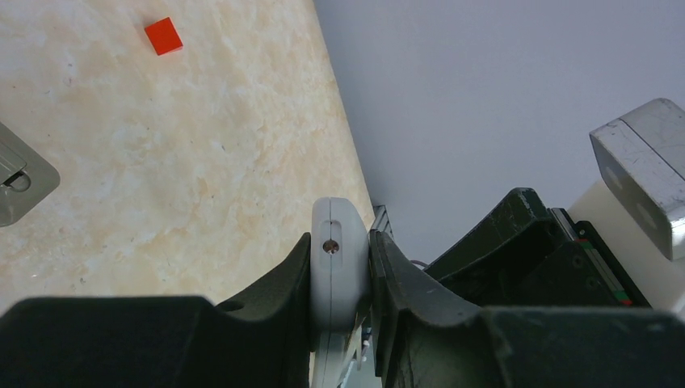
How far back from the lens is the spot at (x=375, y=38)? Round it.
71cm
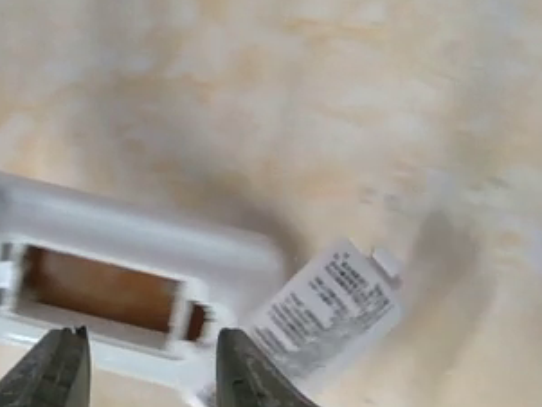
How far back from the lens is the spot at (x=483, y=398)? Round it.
19cm
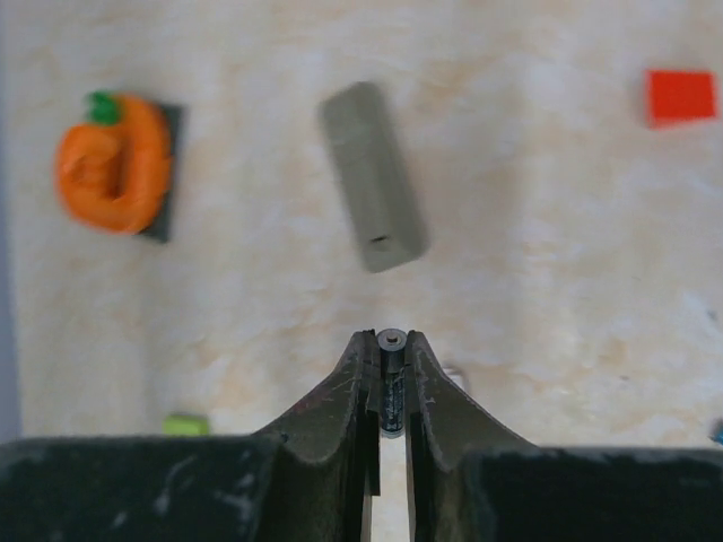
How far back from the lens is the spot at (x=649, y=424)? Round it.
28cm
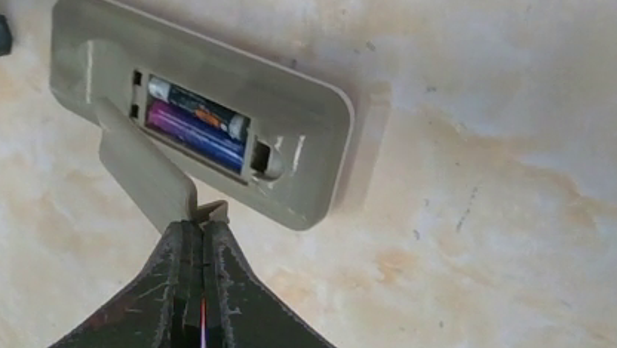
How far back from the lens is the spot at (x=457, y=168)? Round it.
20cm
